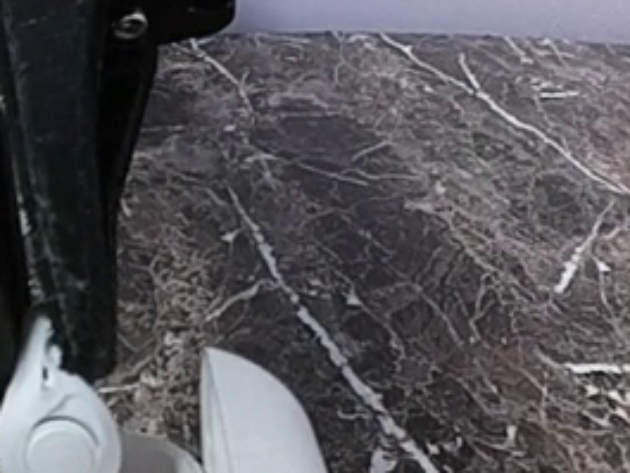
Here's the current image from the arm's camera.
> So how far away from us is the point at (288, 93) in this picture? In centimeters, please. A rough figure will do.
55 centimeters
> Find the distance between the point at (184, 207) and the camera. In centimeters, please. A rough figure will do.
41 centimeters
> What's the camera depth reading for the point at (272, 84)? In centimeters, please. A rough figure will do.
56 centimeters
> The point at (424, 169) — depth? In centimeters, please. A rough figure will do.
47 centimeters
